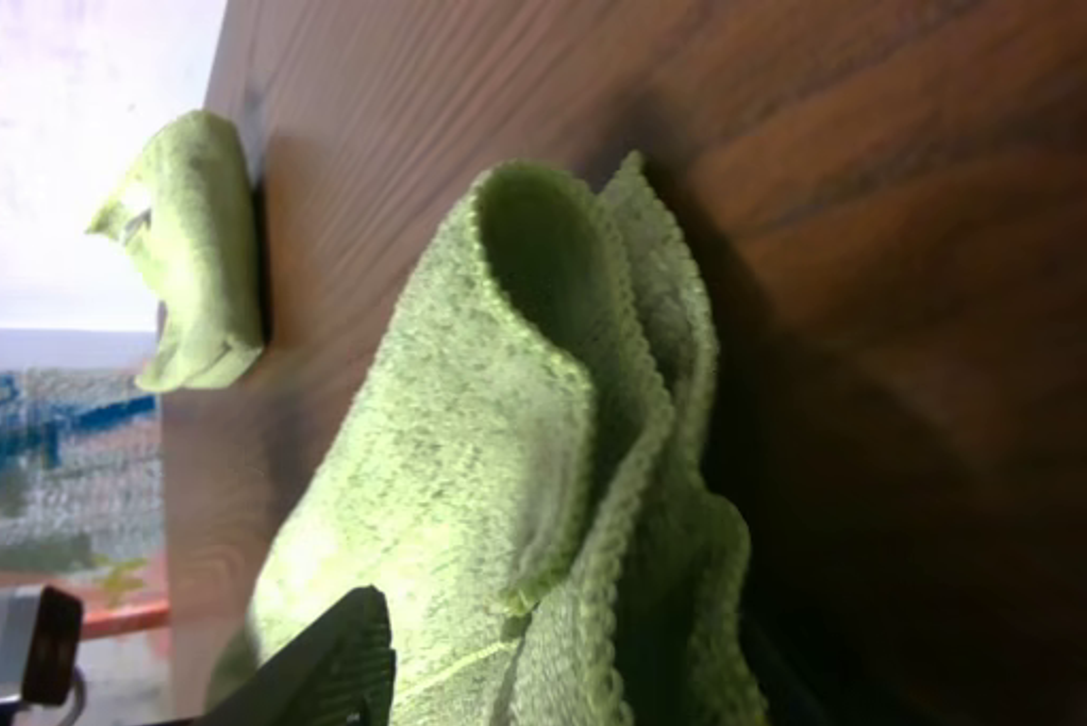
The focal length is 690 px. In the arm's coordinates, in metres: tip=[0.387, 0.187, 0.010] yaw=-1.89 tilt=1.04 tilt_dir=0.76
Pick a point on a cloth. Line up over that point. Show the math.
Cloth: pixel (175, 213)
Going straight down, the gripper lands at: (670, 603)
Gap right in the image ≈ -0.311 m
Gap up in the image ≈ 0.115 m
Image right, in the arm's axes = (cos(yaw), sin(yaw)) = (cos(-1.89), sin(-1.89)) = (-0.314, -0.949)
Image up, in the arm's axes = (-sin(yaw), cos(yaw)) = (0.949, -0.314)
Move = gap right * image right + gap up * image up = -0.311 * (-0.314, -0.949) + 0.115 * (0.949, -0.314) = (0.207, 0.259) m
New position = tip + move = (0.387, 0.187) + (0.207, 0.259) = (0.594, 0.446) m
Distance to move = sqrt(0.207^2 + 0.259^2) = 0.332 m
Lined up already (within 0.02 m)? 0.332 >= 0.02, so no
